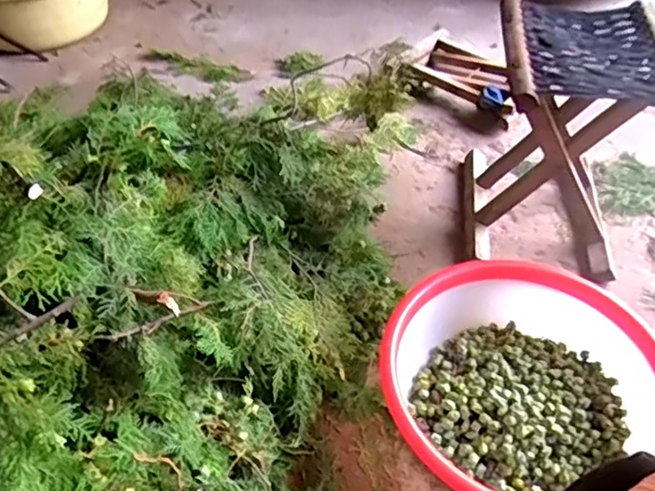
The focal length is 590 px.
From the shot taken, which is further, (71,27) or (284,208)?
(71,27)

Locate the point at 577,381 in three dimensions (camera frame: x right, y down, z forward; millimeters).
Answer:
(341, 188, 825)

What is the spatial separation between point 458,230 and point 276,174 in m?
0.355

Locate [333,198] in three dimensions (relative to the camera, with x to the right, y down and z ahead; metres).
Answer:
(0.010, -0.085, 1.094)

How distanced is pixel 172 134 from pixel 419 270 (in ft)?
1.571

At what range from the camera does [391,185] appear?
1198 millimetres

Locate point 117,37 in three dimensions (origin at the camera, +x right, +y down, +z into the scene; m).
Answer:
(-0.555, -0.543, 1.553)

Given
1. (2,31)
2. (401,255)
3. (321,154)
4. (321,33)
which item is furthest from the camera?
(321,33)

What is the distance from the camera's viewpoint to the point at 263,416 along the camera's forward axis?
0.758m

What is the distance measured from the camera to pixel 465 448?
774 mm

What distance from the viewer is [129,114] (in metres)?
0.963

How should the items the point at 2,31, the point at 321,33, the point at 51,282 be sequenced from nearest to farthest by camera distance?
the point at 51,282 < the point at 2,31 < the point at 321,33

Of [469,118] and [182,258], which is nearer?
[182,258]

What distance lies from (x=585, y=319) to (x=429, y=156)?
53.6 cm

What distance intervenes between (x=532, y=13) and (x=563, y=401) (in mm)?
610

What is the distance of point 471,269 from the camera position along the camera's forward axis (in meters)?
0.865

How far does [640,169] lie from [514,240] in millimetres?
332

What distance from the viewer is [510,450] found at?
0.764 m

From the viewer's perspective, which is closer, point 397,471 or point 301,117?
point 397,471

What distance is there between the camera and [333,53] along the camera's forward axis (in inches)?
66.91

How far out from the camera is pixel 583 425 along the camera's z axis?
784 millimetres

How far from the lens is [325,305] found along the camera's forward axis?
36.34 inches

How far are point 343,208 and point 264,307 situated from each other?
354 millimetres
